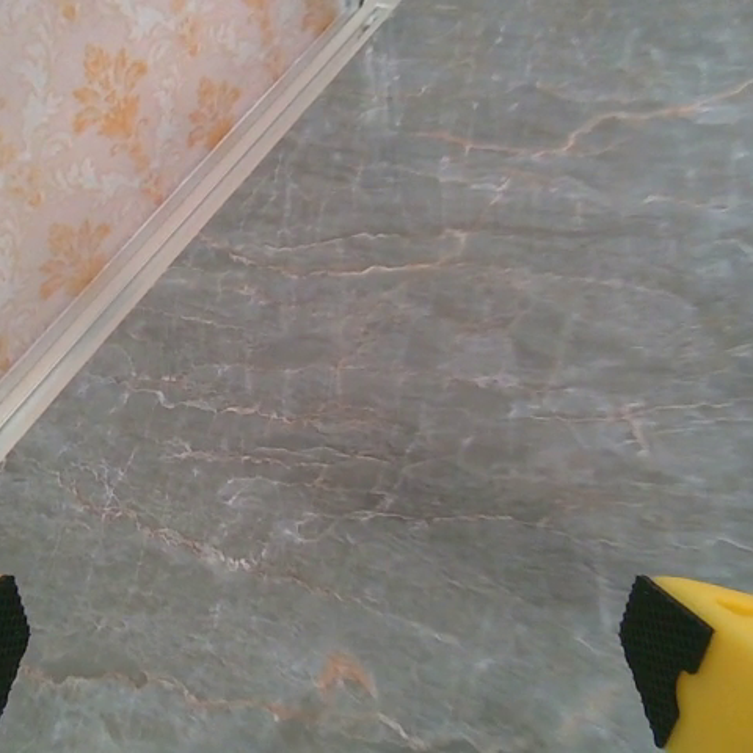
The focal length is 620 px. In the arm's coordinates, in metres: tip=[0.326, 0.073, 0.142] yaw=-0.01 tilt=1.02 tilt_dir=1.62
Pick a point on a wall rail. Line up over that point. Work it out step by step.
Wall rail: at (105, 314)
Spot straight below the gripper: (365, 690)
Gap right in the picture ~ -0.122 m
Gap up in the picture ~ 0.167 m
Picture right, in the arm's axes = (cos(yaw), sin(yaw)) = (cos(-0.01), sin(-0.01)) = (1.000, -0.010)
Picture up, in the arm's axes = (-sin(yaw), cos(yaw)) = (0.010, 1.000)
Move = gap right * picture right + gap up * picture up = -0.122 * (1.000, -0.010) + 0.167 * (0.010, 1.000) = (-0.120, 0.168) m
New position = tip + move = (0.326, 0.073) + (-0.120, 0.168) = (0.206, 0.241) m
Length of the move = sqrt((-0.120)**2 + 0.168**2) = 0.206 m
Lined up before the move (within 0.02 m)? 0.206 >= 0.02, so no
